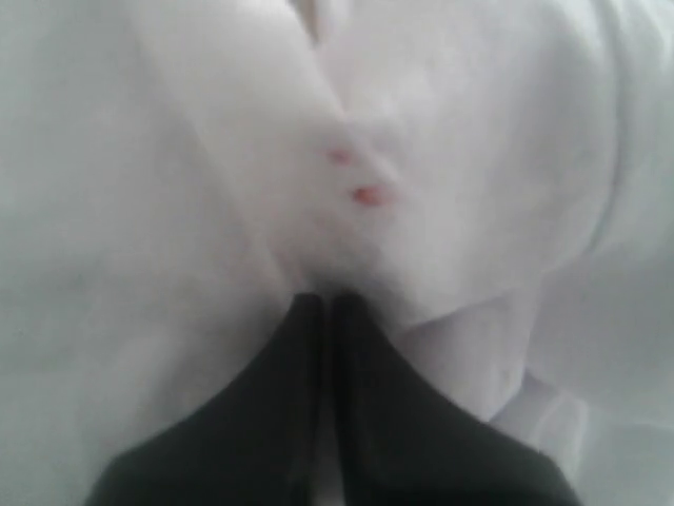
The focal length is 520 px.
[INFO] distant one of the white T-shirt seen at (x=158, y=159), point (x=273, y=412): white T-shirt seen at (x=158, y=159)
[INFO] closer: point (x=32, y=205) or point (x=302, y=386): point (x=302, y=386)
[INFO] point (x=16, y=273) camera distance (m): 0.102
[INFO] far object point (x=305, y=102) vs point (x=359, y=387): point (x=305, y=102)
[INFO] point (x=233, y=452) depth value (m): 0.058
